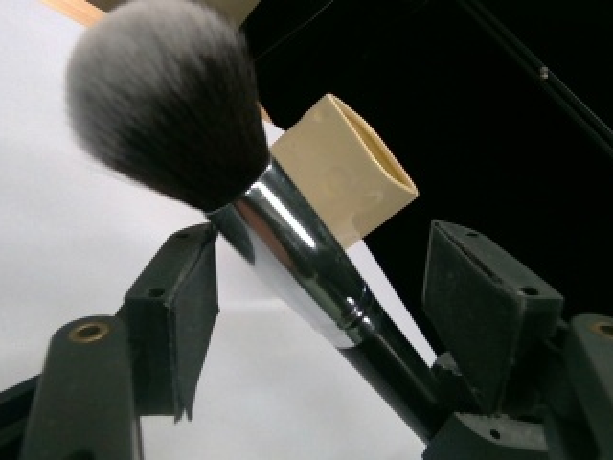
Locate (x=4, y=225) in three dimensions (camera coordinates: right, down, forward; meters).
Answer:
(-0.124, -0.002, 0.162)

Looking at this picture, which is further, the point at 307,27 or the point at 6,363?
the point at 307,27

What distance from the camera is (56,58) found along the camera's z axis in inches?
10.09

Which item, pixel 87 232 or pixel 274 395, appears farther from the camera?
pixel 274 395

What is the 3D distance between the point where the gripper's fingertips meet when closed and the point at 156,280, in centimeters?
5.0

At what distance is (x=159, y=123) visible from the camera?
6.6 cm

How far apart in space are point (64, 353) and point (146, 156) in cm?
3.3

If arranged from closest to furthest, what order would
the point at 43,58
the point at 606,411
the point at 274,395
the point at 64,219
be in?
the point at 606,411 < the point at 64,219 < the point at 274,395 < the point at 43,58

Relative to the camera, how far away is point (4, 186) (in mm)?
173

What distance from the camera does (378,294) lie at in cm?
43.8

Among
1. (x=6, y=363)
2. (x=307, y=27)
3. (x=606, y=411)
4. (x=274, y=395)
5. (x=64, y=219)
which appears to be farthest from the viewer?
(x=307, y=27)

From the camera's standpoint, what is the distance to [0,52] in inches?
8.70

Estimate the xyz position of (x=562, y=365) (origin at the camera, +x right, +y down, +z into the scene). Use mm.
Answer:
(42, 22, 71)

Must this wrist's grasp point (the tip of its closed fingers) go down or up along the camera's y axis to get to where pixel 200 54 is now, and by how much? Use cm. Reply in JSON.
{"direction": "up", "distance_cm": 3.6}

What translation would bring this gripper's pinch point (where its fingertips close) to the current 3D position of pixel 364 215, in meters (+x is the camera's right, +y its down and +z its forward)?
(0.037, -0.017, 0.169)

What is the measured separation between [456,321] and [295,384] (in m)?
0.17

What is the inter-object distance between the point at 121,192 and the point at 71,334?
18.4 centimetres

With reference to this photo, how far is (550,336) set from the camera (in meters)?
0.08

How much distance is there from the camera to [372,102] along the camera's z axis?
1121 millimetres

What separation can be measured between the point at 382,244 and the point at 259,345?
83.7 centimetres

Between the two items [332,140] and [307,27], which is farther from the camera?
[307,27]

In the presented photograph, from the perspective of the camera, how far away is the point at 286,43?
122.1 cm

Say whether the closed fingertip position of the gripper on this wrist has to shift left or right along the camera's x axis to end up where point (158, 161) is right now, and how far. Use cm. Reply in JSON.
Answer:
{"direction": "left", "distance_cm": 2.7}

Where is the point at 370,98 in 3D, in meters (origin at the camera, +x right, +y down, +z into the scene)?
(0.170, -0.351, 1.124)

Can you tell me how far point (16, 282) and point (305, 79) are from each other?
45.48 inches

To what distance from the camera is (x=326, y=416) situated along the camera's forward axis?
250 mm
